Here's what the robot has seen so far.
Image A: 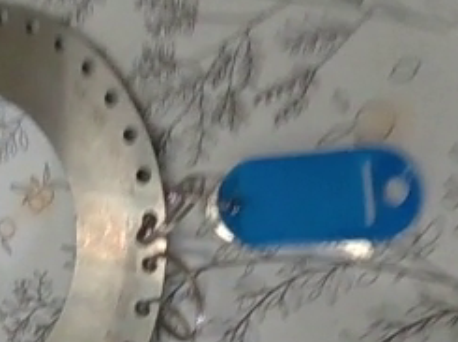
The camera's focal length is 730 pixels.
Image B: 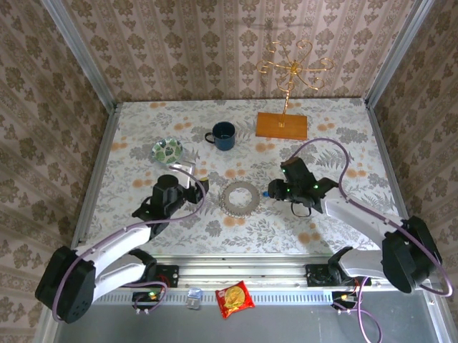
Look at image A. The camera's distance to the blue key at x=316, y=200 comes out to 175 millimetres.
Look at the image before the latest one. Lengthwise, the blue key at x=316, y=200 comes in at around 50 millimetres.
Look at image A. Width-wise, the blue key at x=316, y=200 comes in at 22 millimetres.
